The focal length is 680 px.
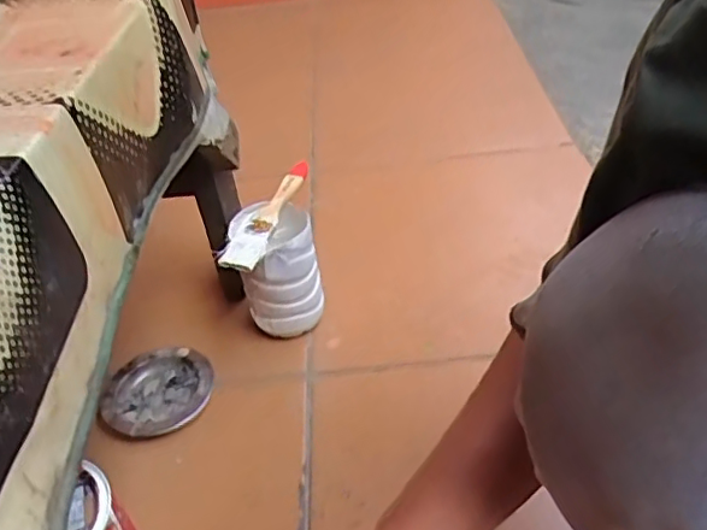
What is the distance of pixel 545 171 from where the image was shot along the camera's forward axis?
103.2 cm

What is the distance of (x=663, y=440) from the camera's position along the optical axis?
0.622 ft

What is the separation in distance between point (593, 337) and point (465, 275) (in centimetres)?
62.7

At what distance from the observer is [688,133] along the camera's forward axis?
0.22 metres

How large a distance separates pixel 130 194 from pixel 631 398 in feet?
1.25

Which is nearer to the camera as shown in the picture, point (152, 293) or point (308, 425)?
point (308, 425)

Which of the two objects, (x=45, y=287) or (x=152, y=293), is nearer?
(x=45, y=287)

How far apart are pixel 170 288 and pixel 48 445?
50.8cm

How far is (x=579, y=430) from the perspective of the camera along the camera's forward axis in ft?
0.68

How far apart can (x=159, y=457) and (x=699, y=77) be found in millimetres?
562

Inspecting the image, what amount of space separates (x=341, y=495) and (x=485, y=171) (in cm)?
59.3

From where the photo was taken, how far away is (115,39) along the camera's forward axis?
0.50 m

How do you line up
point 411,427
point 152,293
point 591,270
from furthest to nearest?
point 152,293 → point 411,427 → point 591,270

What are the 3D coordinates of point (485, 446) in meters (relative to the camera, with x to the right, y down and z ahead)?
(0.073, 0.099, 0.369)

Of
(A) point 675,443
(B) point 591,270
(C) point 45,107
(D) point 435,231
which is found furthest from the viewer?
(D) point 435,231

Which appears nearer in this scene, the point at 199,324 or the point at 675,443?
the point at 675,443

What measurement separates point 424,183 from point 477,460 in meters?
0.69

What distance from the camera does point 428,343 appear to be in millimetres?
743

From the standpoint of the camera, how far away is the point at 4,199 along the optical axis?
32.3 centimetres

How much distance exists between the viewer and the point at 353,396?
2.268 feet

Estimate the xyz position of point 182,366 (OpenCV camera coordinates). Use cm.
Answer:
(-18.6, 11.1, 73.5)

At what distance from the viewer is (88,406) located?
1.179ft

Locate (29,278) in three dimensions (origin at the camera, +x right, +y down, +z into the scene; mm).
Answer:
(-156, 7, 327)
